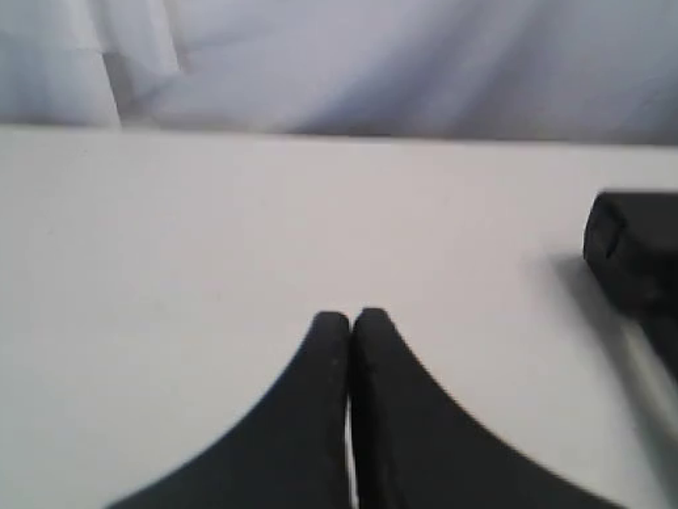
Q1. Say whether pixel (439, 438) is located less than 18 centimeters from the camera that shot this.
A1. Yes.

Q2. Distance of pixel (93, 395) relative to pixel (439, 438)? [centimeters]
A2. ~35.7 centimeters.

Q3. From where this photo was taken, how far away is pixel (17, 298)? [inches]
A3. ~18.4 inches.

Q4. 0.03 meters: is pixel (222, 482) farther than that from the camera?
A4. Yes.

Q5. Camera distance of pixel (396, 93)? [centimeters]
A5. ~83.0 centimeters.

